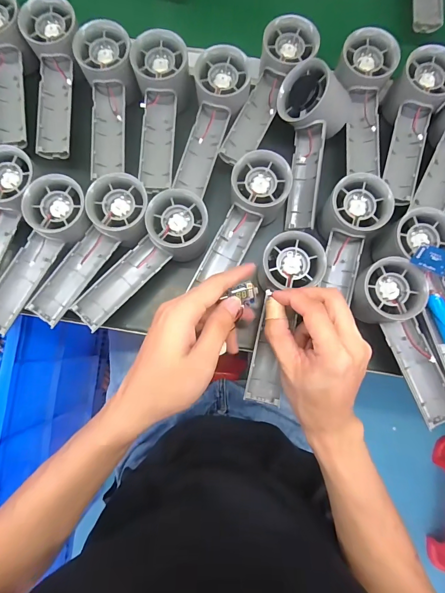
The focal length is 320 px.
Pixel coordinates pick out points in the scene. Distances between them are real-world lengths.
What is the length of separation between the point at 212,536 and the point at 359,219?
0.312 m

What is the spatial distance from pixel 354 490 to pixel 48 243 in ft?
1.186

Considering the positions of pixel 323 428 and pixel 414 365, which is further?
pixel 414 365

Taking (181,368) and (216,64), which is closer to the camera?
(181,368)

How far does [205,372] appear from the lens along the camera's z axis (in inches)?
9.42

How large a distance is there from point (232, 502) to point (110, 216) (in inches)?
11.83

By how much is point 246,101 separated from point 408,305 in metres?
0.263

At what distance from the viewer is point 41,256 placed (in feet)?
1.047

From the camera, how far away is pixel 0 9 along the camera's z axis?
33.8cm

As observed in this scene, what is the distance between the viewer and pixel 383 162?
1.104ft

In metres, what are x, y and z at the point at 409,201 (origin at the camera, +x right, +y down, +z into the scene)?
(0.190, -0.097, 0.330)

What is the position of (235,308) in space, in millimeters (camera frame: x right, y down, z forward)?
(10, 10, 266)

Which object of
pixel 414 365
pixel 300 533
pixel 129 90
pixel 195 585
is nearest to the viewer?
pixel 195 585

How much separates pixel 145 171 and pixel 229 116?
105 mm

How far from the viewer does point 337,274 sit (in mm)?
327

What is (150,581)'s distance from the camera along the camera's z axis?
0.237 meters

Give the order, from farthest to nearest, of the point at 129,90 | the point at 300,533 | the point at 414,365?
the point at 129,90
the point at 414,365
the point at 300,533

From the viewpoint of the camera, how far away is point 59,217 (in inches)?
12.09

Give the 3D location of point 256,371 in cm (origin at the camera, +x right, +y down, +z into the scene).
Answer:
(3.2, 7.1, 30.8)

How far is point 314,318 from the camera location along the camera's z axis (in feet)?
0.816

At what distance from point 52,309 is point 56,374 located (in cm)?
30.2

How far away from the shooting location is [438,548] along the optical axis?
908 mm

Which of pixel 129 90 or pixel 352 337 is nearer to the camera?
pixel 352 337
